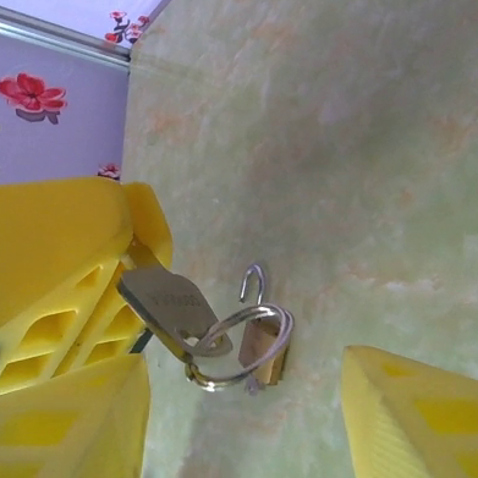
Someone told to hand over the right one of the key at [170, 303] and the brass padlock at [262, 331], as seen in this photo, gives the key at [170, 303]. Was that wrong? Yes
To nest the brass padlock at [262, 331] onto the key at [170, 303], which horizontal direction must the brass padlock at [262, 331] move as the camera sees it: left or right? Left
